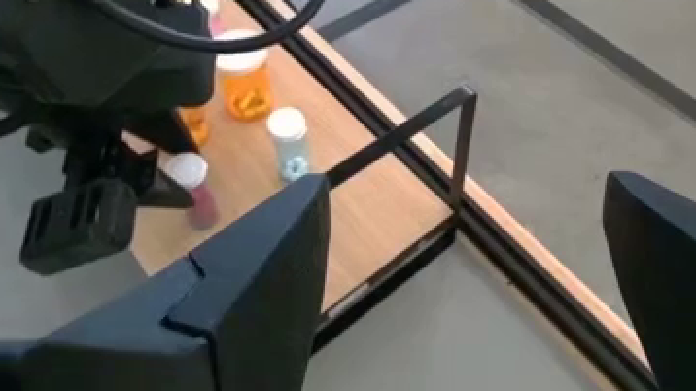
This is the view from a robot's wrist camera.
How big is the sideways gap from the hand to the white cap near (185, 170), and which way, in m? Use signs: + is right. -0.168
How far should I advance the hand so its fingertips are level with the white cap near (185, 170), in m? 0.281
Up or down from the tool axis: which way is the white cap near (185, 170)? down
